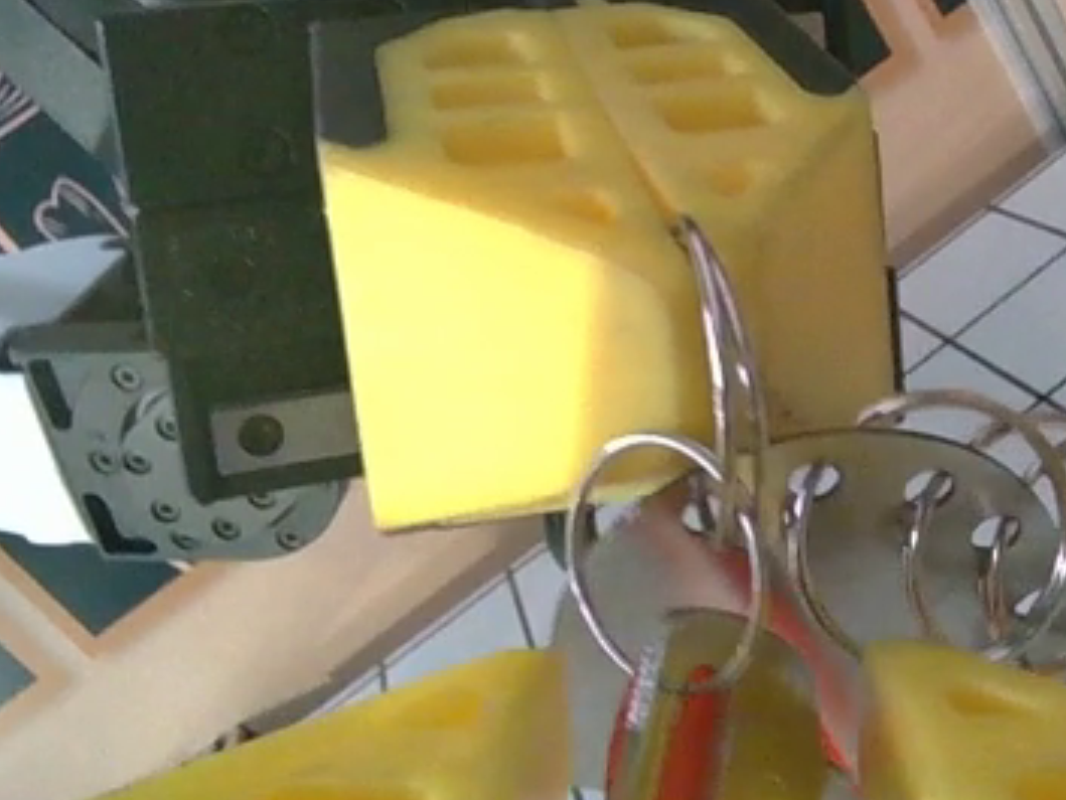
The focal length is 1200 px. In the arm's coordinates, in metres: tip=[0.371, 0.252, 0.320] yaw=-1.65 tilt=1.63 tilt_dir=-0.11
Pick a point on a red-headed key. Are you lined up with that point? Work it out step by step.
Red-headed key: at (696, 780)
Going straight down, the gripper lands at: (714, 706)
Offset right in the picture ≈ -0.001 m
Offset up in the picture ≈ -0.007 m
Picture right, in the arm's axes = (cos(yaw), sin(yaw)) = (cos(-1.65), sin(-1.65)) = (-0.079, -0.997)
Picture up, in the arm's axes = (-sin(yaw), cos(yaw)) = (0.997, -0.079)
Move = offset right × picture right + offset up × picture up = -0.001 × (-0.079, -0.997) + (-0.007) × (0.997, -0.079) = (-0.007, 0.002) m
Target = tip + move = (0.371, 0.252) + (-0.007, 0.002) = (0.364, 0.254) m
Distance to move = √((-0.007)² + 0.002²) = 0.007 m
Lined up (within 0.02 m)? 0.007 < 0.02, so yes
